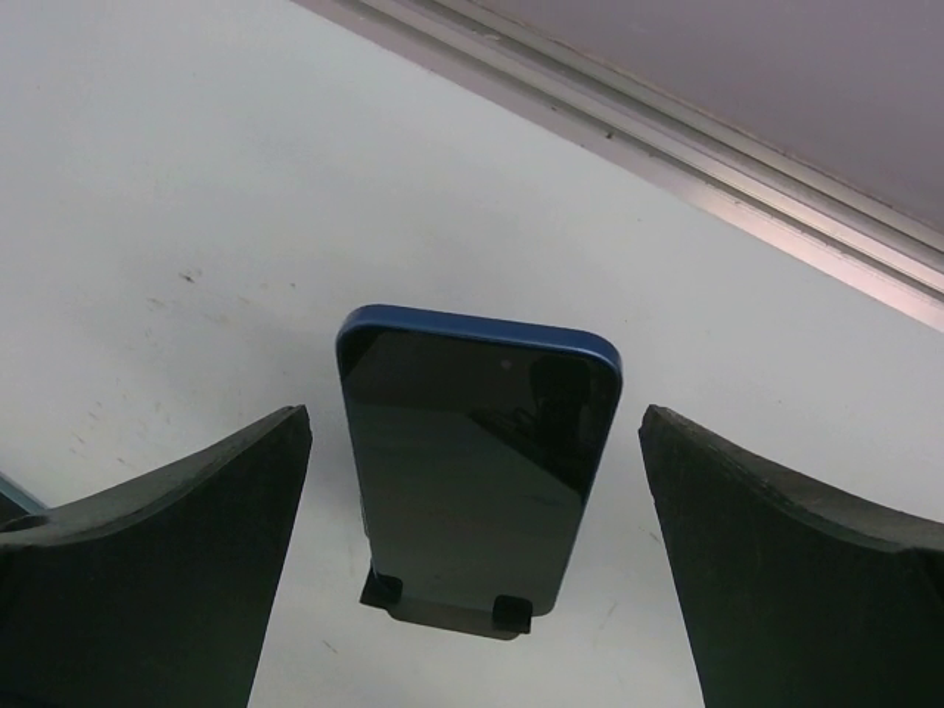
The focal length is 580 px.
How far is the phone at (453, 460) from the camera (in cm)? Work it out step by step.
Real span ~ 6.9 cm
Opposite edges: (352, 447), (594, 479)
Span in the image = sqrt((594 - 352)**2 + (479 - 447)**2) = 244 px
Distance = focal length * real span / span in the image = 580 * 6.9 / 244 = 16.4 cm
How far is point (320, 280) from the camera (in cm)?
31.4
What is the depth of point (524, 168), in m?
0.314
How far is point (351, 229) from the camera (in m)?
0.316
